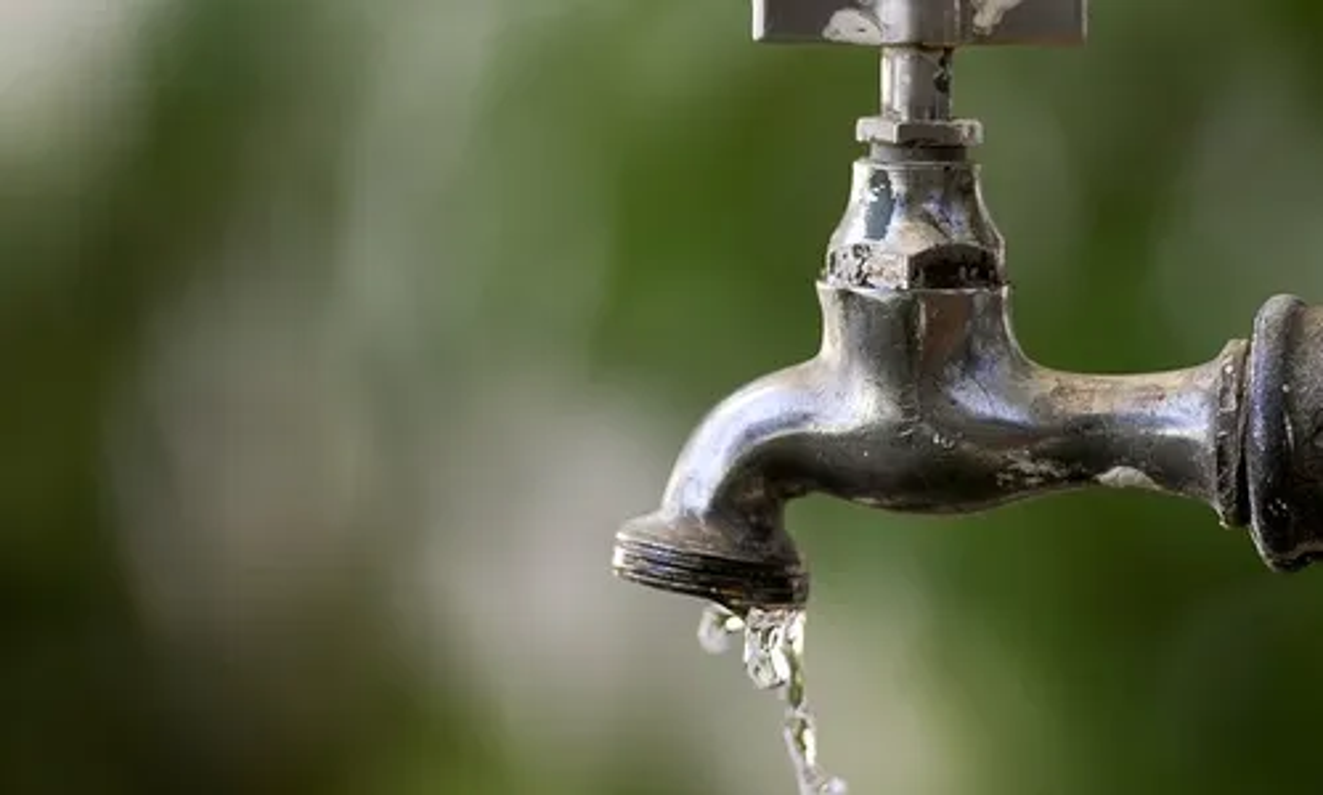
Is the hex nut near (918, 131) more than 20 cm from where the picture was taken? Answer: Yes.
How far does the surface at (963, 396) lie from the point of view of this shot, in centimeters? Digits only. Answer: 36.7
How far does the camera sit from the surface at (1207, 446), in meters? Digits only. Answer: 0.348
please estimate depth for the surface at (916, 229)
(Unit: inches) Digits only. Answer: 14.2
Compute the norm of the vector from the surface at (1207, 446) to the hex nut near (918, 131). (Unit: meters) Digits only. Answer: 0.057
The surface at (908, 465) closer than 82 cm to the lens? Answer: Yes.
